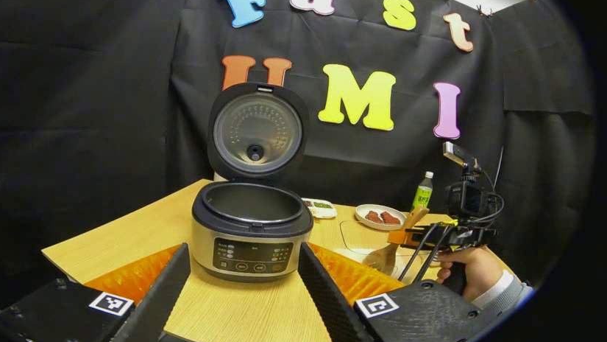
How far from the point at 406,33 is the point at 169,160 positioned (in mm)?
1340

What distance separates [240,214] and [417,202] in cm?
68.4

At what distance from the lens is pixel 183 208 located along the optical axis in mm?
634

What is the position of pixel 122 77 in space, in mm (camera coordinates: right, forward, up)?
(-683, 633, 403)

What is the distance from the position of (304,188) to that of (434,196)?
62.3 centimetres

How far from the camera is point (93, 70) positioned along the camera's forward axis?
0.501 metres

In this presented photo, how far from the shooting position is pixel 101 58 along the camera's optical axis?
514 millimetres

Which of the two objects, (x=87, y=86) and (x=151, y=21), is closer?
(x=87, y=86)

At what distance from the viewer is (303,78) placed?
913mm

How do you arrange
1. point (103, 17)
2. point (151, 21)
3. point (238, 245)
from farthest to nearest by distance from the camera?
point (151, 21)
point (103, 17)
point (238, 245)

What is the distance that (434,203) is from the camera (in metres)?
0.989

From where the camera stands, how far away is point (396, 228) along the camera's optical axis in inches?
27.74

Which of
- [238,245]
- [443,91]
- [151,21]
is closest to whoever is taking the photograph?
[238,245]

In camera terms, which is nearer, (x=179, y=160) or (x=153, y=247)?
(x=153, y=247)

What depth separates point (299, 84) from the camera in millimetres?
916

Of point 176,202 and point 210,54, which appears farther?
point 210,54

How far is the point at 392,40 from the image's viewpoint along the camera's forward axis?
868 millimetres

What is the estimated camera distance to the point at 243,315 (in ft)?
0.944

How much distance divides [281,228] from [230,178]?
0.230 m

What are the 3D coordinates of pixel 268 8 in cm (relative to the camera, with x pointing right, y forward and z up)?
(-11.7, 84.8, 86.0)

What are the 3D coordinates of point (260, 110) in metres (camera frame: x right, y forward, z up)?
(-0.093, 0.495, 0.152)

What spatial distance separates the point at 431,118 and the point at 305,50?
2.155 ft

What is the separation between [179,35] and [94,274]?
1147mm
